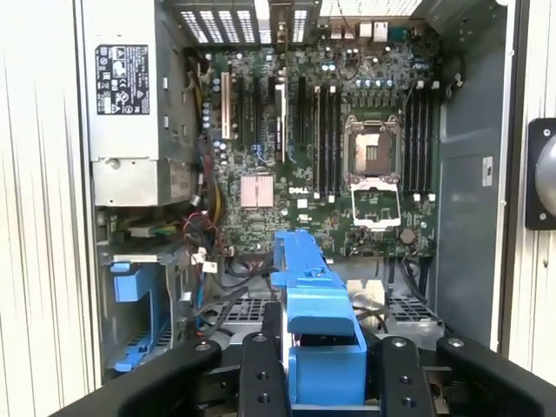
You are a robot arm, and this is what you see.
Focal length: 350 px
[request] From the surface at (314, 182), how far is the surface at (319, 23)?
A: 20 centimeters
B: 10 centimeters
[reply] A: 20 centimeters
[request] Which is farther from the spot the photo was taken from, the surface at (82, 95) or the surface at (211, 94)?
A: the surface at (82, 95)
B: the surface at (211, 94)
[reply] B: the surface at (211, 94)
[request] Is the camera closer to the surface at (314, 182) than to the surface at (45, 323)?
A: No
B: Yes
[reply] A: No
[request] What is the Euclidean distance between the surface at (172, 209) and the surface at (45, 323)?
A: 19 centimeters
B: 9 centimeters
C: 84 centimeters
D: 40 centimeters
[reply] A: 19 centimeters
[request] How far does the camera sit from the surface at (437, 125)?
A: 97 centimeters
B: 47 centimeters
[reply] B: 47 centimeters
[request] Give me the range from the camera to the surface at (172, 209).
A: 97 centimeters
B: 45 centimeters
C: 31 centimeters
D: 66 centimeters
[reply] B: 45 centimeters
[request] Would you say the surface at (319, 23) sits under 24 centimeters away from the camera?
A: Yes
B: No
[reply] B: No
